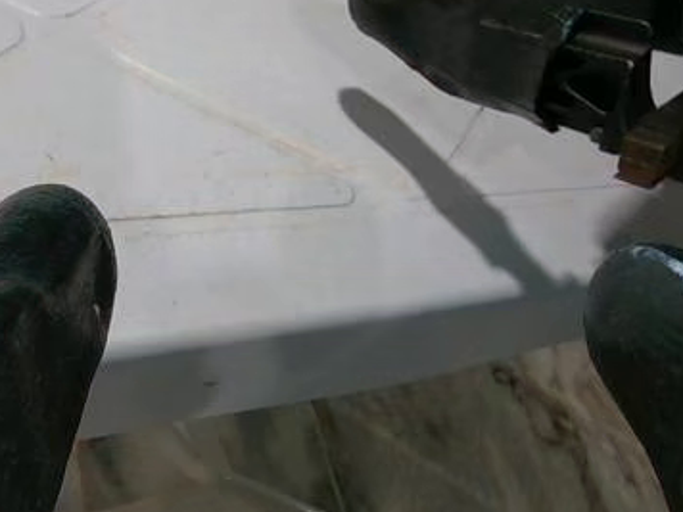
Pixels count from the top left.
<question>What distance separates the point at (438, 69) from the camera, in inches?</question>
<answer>Close to 7.4 in.</answer>
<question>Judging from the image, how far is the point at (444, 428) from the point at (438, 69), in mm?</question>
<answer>That's roughly 912 mm.</answer>
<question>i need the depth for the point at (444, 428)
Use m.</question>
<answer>Roughly 1.050 m from the viewpoint.</answer>
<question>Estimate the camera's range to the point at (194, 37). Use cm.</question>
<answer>21.8 cm.</answer>
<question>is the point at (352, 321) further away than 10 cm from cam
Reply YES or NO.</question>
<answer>YES</answer>
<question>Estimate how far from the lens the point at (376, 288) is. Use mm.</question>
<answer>Depth: 185 mm.</answer>
